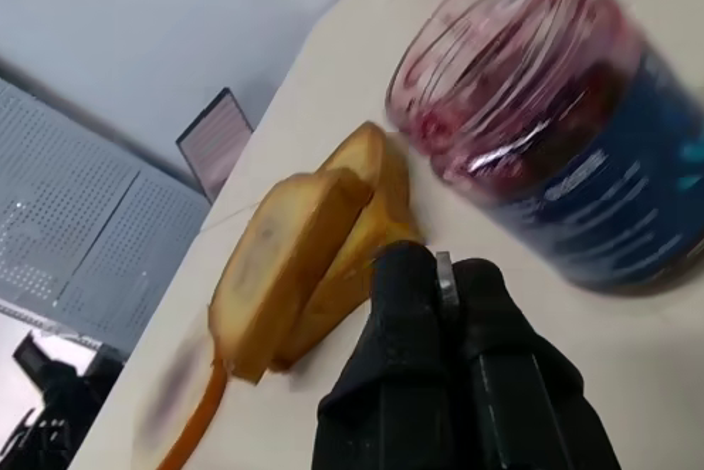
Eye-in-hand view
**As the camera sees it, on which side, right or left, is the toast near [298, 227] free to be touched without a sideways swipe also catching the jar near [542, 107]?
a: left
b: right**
a

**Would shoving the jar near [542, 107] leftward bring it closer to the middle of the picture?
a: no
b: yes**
b

